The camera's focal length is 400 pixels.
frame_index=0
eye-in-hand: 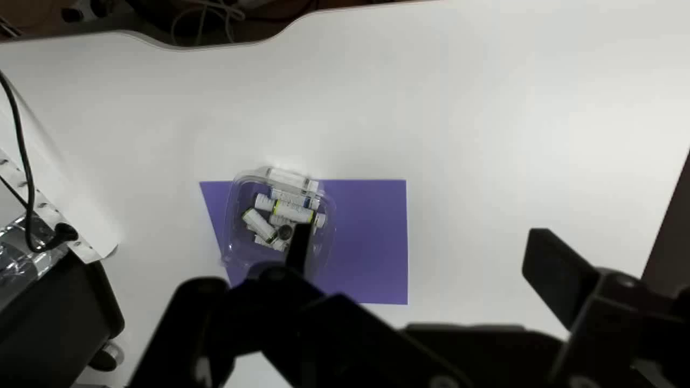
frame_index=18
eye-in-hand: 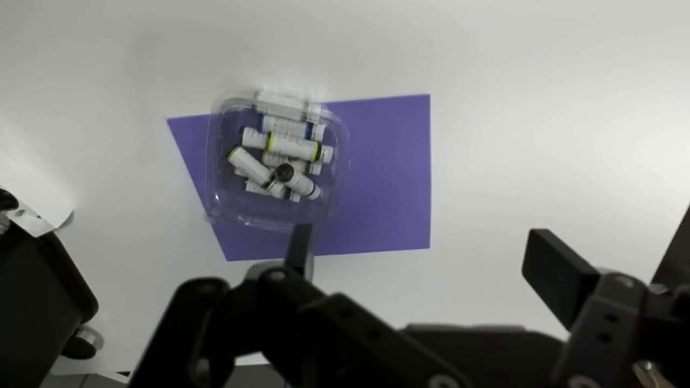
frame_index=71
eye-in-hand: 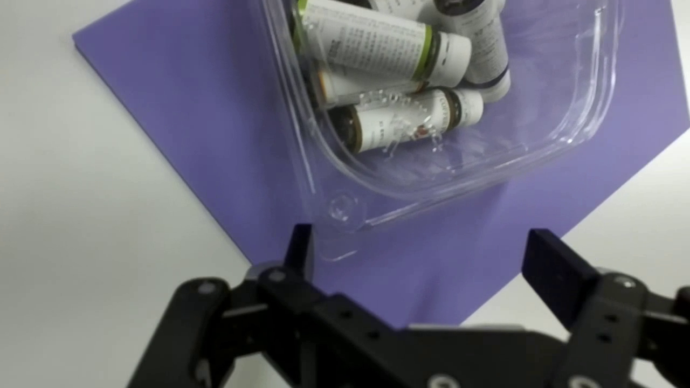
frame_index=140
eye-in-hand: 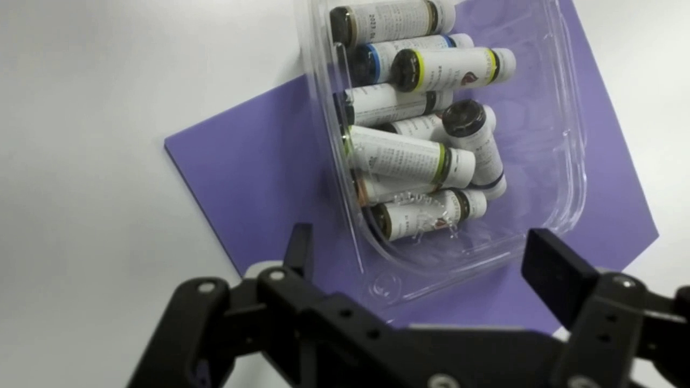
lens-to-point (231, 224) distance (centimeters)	22.5
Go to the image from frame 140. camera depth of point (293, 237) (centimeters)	14.1
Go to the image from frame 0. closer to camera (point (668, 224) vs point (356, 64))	point (356, 64)
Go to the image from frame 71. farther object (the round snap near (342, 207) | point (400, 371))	round snap near (342, 207)
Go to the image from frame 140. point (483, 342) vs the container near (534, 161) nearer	point (483, 342)
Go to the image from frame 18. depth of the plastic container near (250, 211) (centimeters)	58.1
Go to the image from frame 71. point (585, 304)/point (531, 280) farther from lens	point (531, 280)
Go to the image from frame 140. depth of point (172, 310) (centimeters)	9.8
